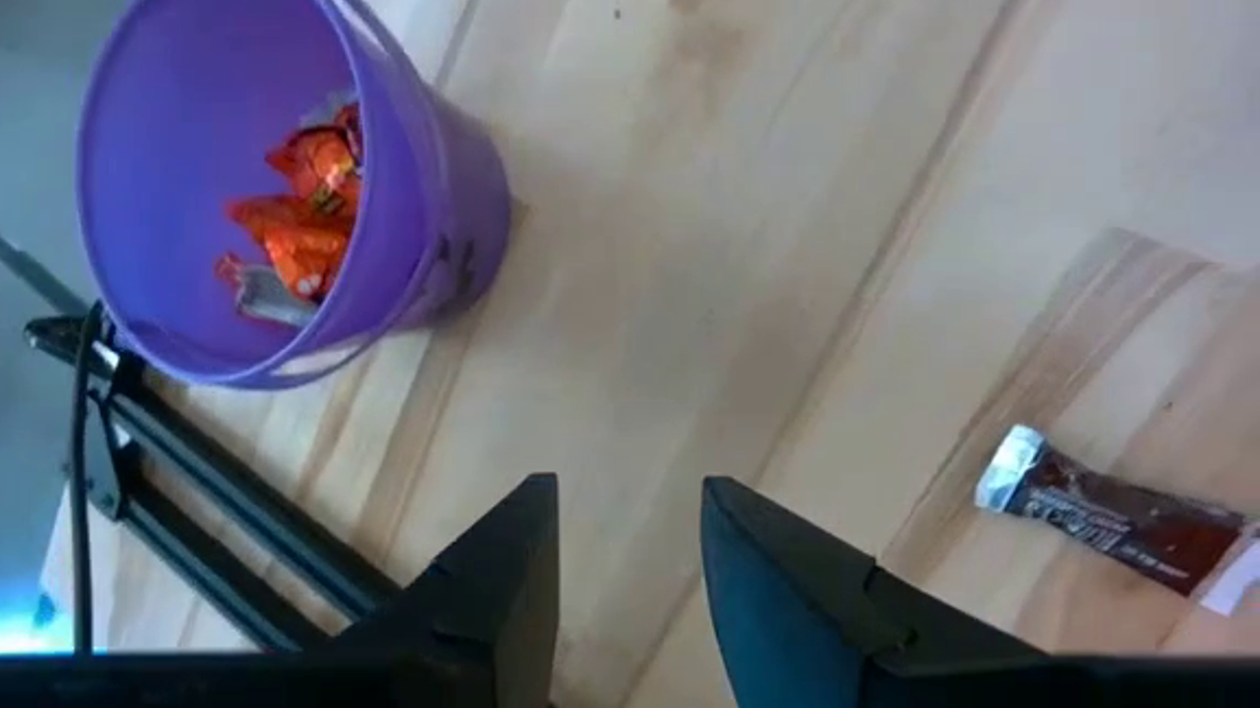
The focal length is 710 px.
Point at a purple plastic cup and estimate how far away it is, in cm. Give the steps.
Location: (228, 57)
Edge pixels: (79, 185), (505, 185)
Size in the image = 505 − 79 = 426 px
Real size ≈ 16.6 cm
Depth = focal length × real size ÷ size in the image = 710 × 16.6 ÷ 426 = 27.7 cm
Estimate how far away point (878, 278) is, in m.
0.261
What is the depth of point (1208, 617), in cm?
22.6
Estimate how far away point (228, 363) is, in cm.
26.4
